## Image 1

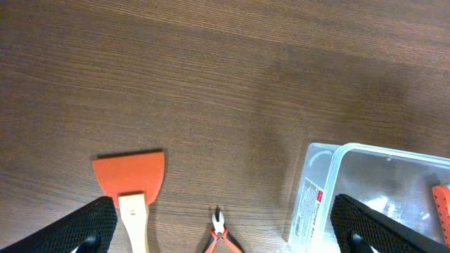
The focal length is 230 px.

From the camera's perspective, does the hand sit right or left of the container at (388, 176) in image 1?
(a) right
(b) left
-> b
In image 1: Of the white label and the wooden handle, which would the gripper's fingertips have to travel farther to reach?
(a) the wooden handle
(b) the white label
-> a
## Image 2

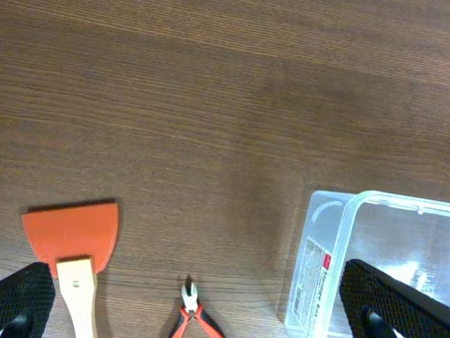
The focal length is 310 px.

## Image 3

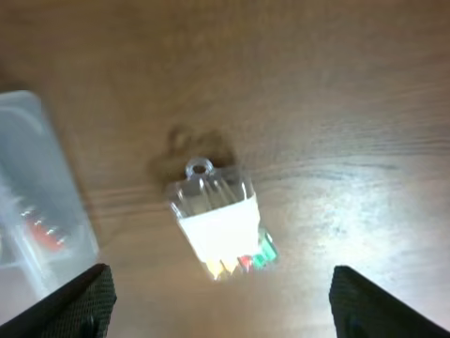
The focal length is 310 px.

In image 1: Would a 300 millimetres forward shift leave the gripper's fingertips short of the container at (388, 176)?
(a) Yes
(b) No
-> b
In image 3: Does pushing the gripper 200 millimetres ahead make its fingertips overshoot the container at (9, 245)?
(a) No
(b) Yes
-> b
